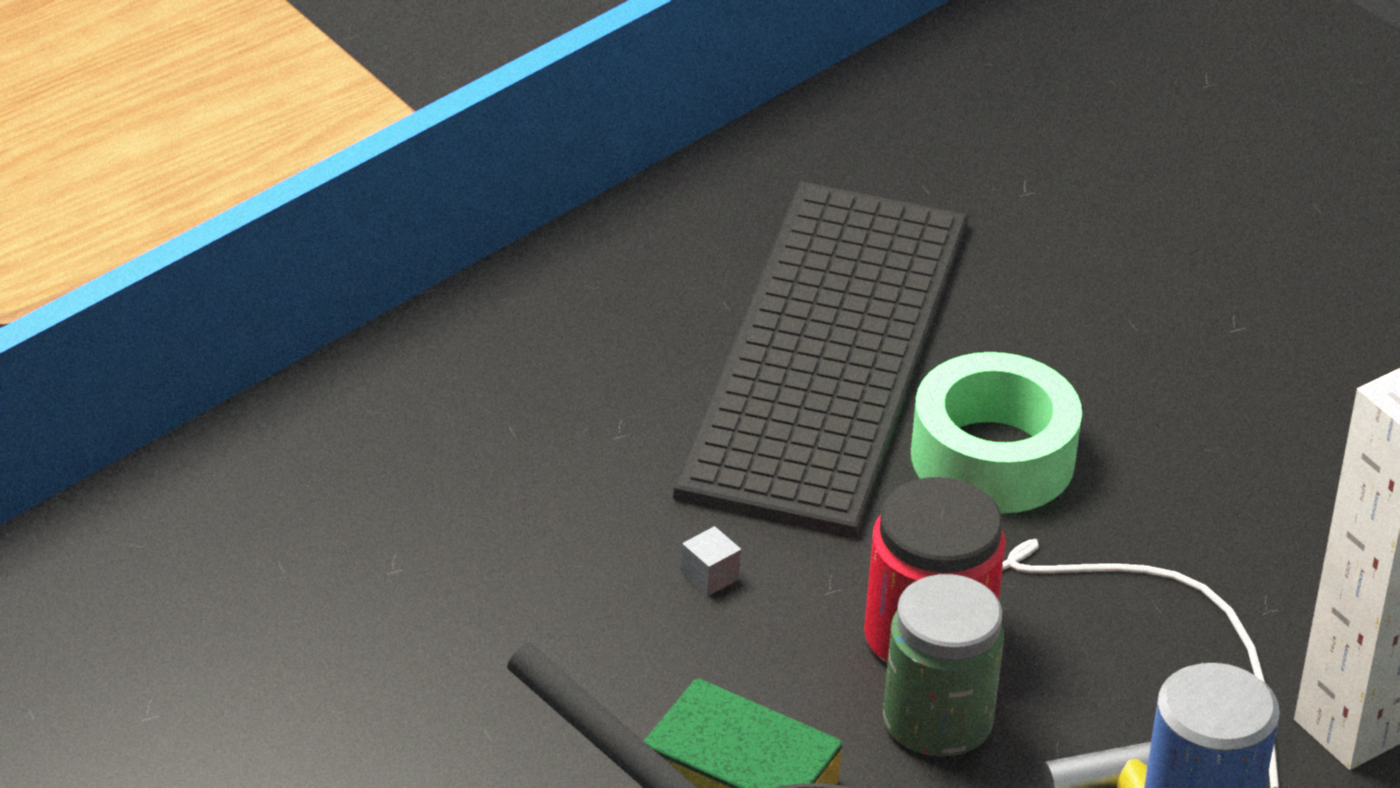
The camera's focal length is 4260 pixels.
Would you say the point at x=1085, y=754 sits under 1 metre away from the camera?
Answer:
nope
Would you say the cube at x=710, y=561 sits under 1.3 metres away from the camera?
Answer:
nope
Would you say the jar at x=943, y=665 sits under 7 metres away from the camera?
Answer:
yep
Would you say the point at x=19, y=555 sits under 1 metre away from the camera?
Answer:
nope
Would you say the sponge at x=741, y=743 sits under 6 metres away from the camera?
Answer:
yep
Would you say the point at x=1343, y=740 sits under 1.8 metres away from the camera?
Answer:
nope
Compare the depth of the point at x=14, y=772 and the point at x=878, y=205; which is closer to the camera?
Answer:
point at x=14, y=772
